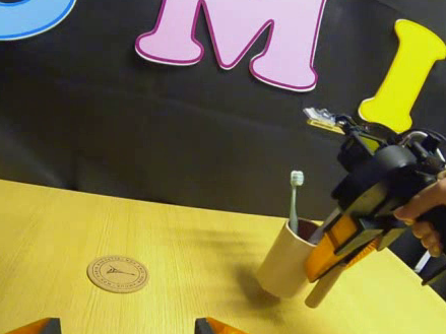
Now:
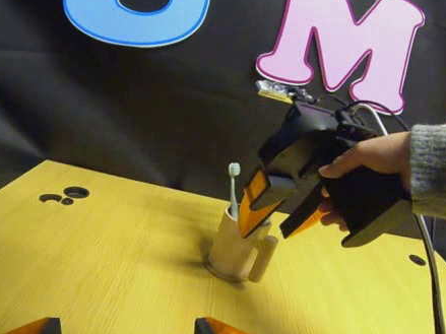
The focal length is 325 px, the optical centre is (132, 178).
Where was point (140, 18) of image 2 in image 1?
[8, 9]
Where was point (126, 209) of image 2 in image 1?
[17, 216]
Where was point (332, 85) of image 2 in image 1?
[228, 62]
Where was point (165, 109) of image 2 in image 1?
[43, 104]
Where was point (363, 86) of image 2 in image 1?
[265, 61]
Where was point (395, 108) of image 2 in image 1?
[306, 83]
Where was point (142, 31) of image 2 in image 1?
[11, 23]
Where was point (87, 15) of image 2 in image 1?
out of view
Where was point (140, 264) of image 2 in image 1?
[14, 277]
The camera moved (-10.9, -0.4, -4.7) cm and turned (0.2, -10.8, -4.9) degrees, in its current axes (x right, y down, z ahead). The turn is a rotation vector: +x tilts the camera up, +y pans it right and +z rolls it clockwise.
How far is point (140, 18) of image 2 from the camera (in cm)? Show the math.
Match in image 1: (8, 9)
Lens distortion: too large to triangulate
Depth by eye ≈ 53.4 cm
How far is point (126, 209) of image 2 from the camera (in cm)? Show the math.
Match in image 1: (17, 216)
Lens distortion: too large to triangulate
Depth by eye ≈ 64.5 cm
